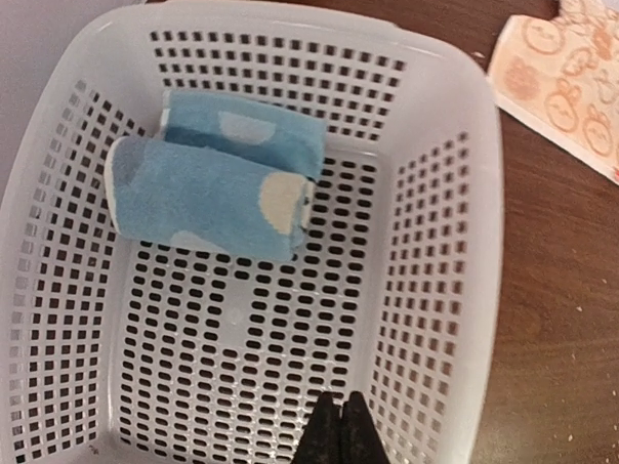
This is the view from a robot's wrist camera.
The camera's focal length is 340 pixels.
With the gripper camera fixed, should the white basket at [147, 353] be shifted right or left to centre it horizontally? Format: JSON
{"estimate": "right"}
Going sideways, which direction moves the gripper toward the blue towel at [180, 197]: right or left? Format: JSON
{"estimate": "left"}
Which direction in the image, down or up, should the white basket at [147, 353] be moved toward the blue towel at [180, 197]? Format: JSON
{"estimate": "up"}
